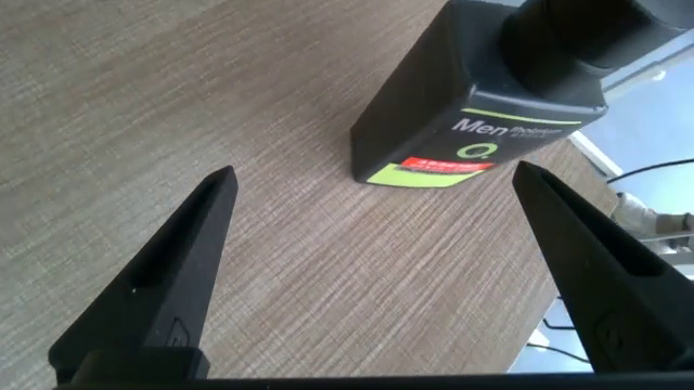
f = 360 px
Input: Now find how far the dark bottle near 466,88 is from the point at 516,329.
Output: The distance is about 16.2 cm.
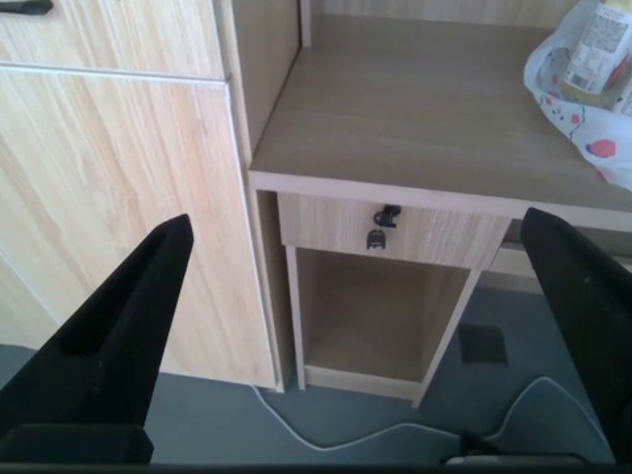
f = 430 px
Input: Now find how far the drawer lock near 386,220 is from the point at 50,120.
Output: The distance is about 39.1 cm.
